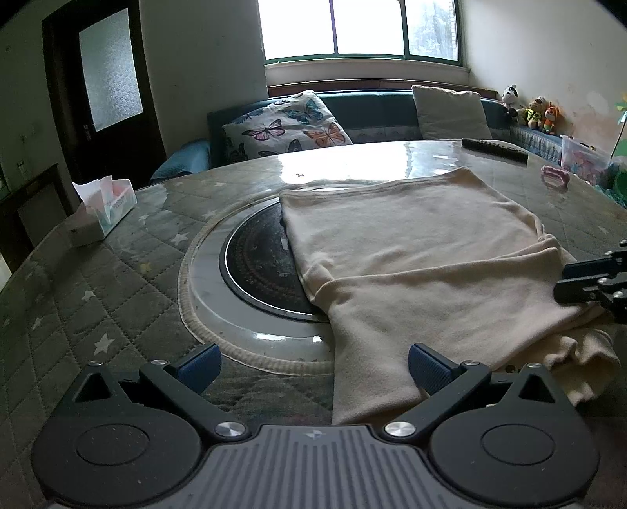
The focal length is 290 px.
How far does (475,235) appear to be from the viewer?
0.263 meters

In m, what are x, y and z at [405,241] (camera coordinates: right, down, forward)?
(0.086, -0.033, 0.269)

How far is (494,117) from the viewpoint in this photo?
5.580 feet

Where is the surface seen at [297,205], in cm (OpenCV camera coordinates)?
(-2.2, -8.4, 34.0)

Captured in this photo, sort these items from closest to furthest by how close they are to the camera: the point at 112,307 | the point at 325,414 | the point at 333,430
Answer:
the point at 333,430
the point at 325,414
the point at 112,307

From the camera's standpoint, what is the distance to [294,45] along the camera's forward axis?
196.6 centimetres

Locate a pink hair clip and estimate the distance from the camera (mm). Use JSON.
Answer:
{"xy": [555, 176], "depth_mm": 407}

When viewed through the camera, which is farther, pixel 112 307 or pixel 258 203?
pixel 258 203

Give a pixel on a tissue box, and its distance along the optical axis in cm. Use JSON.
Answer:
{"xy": [106, 212], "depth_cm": 34.9}

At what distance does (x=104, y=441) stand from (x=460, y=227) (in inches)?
12.56

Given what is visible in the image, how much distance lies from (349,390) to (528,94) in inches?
106.30

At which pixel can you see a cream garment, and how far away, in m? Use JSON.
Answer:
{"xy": [423, 251], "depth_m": 0.254}

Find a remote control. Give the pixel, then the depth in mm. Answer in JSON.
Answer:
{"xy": [494, 149], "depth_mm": 515}

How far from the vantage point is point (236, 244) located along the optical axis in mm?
302

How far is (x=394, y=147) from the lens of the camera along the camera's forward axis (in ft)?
1.786

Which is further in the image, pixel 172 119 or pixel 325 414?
pixel 172 119

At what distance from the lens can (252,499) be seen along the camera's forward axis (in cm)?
3.9

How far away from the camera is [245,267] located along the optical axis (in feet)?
0.877

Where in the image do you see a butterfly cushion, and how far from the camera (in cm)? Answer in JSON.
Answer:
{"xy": [290, 125], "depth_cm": 141.2}

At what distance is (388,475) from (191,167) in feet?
4.372

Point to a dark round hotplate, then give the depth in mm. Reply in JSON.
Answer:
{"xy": [259, 266], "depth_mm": 267}

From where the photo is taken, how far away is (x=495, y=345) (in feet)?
0.484

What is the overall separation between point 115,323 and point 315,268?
0.188 m
